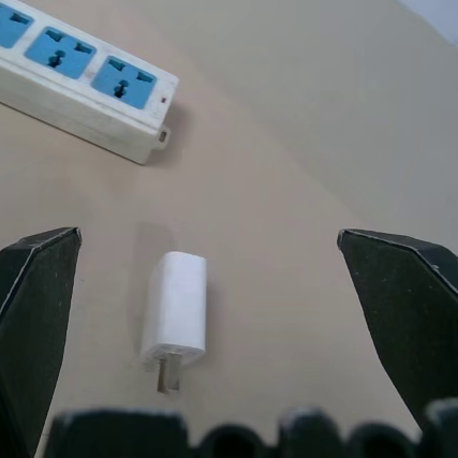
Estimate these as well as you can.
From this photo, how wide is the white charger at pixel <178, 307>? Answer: 3.2 cm
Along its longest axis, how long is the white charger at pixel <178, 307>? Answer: 6.5 cm
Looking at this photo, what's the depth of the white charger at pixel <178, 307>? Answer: 19.8 cm
